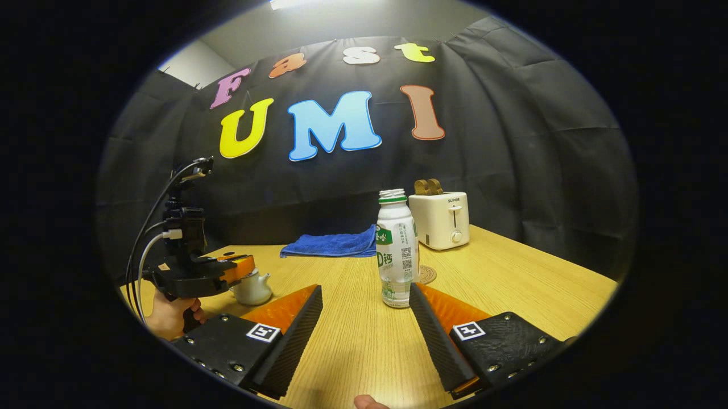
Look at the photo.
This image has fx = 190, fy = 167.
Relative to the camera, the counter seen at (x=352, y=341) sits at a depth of 162 millimeters.
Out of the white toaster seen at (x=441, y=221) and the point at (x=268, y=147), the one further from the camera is the point at (x=268, y=147).
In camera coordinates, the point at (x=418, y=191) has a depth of 541 millimeters.
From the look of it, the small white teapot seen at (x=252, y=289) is 241 millimeters from the camera.
